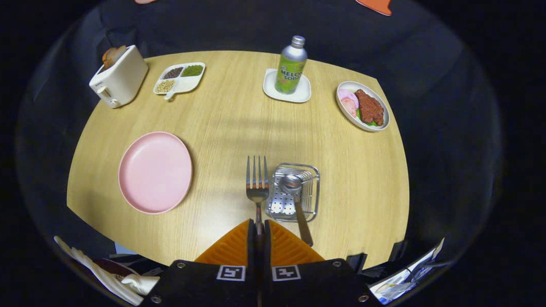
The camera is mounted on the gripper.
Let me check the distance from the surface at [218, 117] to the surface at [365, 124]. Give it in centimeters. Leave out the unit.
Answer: 40.5
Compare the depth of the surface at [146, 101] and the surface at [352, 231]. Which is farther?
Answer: surface at [146, 101]
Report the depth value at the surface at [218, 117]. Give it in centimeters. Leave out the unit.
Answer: 38.7
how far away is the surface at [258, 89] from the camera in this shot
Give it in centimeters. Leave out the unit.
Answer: 43.8
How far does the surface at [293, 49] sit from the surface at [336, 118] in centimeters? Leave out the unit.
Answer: 23.4
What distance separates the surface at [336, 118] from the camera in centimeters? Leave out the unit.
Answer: 42.6
